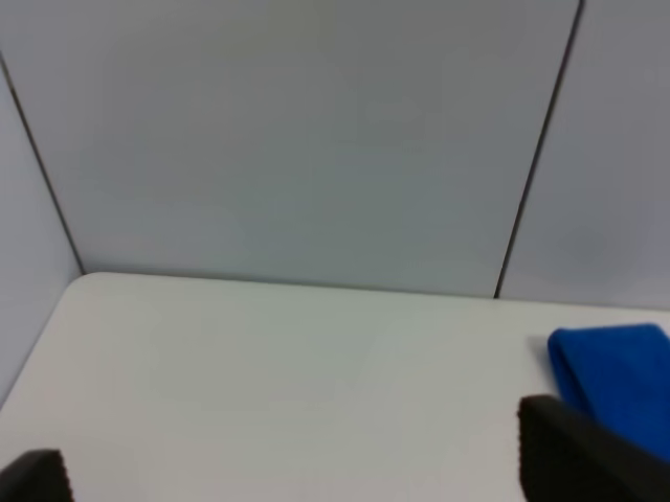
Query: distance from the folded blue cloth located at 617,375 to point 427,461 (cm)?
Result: About 17.1 centimetres.
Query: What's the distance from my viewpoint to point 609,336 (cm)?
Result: 54.9 centimetres or so.
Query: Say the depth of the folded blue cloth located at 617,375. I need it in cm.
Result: Looks like 51.7 centimetres.
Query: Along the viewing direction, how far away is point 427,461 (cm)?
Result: 48.3 centimetres from the camera.
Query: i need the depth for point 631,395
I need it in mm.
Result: Maybe 505 millimetres.
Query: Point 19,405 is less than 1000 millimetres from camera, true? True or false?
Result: True
